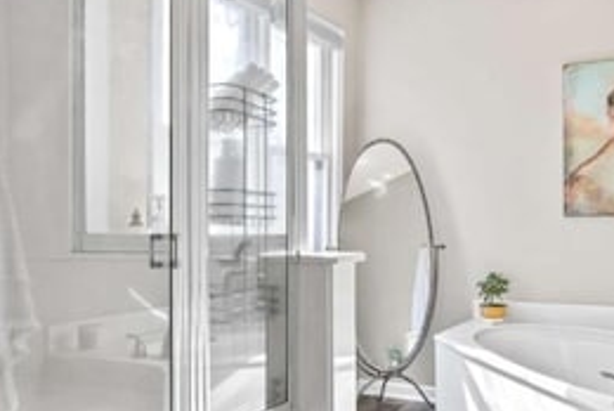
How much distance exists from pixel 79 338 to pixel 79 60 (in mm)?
636

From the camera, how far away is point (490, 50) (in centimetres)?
380

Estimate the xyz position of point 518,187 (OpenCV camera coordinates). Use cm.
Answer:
(122, -10, 370)

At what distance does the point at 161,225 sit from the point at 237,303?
1.11ft

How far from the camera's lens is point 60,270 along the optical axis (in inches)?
62.0

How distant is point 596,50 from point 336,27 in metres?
1.50

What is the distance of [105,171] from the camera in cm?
166

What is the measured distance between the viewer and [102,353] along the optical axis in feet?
5.38

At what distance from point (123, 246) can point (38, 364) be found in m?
0.31

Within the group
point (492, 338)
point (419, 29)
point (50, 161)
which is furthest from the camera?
point (419, 29)

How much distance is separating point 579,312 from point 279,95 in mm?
2260

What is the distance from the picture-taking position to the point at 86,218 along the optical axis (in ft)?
5.30

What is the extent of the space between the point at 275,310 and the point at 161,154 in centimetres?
60

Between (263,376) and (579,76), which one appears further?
(579,76)

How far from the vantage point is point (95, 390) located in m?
1.64

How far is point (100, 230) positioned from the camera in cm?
163

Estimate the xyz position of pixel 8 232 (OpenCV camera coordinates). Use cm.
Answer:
(-60, 6, 149)

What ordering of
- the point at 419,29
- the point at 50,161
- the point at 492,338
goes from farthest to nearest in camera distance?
the point at 419,29
the point at 492,338
the point at 50,161

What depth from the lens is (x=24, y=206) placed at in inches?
59.6

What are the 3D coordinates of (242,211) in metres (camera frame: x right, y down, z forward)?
(-0.17, 0.02, 1.91)

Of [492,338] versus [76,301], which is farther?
[492,338]

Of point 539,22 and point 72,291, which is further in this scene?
point 539,22

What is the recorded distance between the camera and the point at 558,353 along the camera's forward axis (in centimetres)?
333
